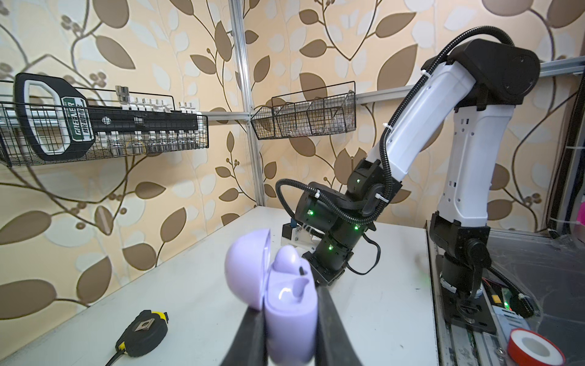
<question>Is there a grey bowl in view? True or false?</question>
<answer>false</answer>
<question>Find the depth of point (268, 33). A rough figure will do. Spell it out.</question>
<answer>eighty-four centimetres</answer>
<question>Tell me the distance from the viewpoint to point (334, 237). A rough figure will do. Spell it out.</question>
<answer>thirty-seven centimetres</answer>
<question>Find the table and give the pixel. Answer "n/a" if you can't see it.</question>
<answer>(206, 285)</answer>
